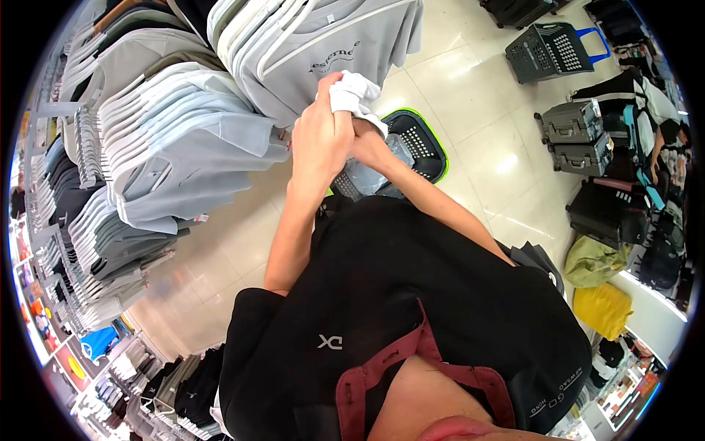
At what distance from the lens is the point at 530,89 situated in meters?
1.43

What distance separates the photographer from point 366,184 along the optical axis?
1456mm

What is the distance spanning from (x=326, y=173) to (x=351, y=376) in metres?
0.20

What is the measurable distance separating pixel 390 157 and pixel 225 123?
0.37 meters

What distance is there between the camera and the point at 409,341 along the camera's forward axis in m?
0.17

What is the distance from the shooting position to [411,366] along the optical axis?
0.17 metres

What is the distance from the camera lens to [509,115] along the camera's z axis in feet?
4.84

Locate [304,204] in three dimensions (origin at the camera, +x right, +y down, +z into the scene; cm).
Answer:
(-6.1, -1.4, 25.8)

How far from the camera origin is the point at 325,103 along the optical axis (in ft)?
0.72

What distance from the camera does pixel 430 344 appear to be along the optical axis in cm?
18.5

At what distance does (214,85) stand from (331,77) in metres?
0.39

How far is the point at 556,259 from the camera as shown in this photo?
185.6cm

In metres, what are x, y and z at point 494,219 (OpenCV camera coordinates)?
(1.127, 0.023, 1.621)

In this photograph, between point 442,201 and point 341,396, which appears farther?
point 442,201

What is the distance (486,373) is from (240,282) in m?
1.92

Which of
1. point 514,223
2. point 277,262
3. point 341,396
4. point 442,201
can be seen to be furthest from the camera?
point 514,223

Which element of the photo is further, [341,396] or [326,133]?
[326,133]

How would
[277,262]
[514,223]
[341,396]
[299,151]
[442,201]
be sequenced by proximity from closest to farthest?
1. [341,396]
2. [299,151]
3. [277,262]
4. [442,201]
5. [514,223]

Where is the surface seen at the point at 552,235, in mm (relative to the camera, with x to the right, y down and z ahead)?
(2192, 209, 1818)

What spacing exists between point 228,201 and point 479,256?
1.08 metres

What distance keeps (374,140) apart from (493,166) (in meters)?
1.60

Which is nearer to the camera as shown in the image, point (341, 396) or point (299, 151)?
point (341, 396)

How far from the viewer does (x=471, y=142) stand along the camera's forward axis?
4.777ft
